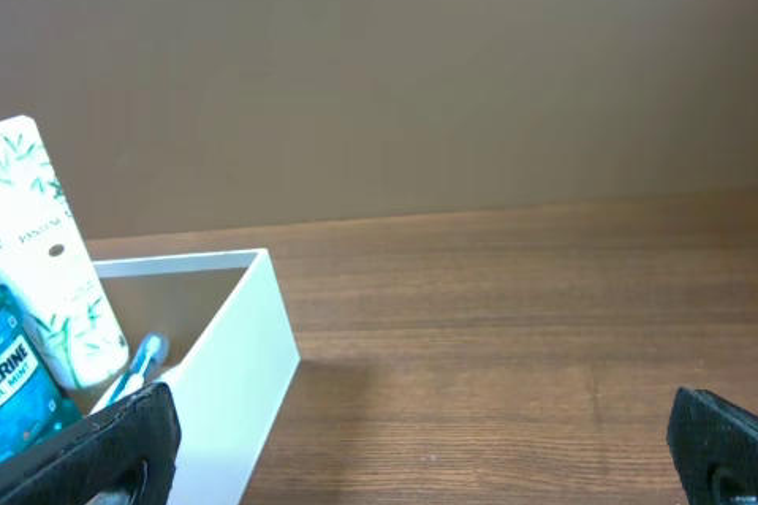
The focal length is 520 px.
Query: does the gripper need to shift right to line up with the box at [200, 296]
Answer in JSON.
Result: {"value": false}
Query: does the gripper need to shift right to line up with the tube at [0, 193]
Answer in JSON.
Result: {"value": false}
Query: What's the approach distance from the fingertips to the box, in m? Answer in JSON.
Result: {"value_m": 0.254}
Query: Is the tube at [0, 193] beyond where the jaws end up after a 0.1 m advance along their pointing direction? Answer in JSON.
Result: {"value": true}
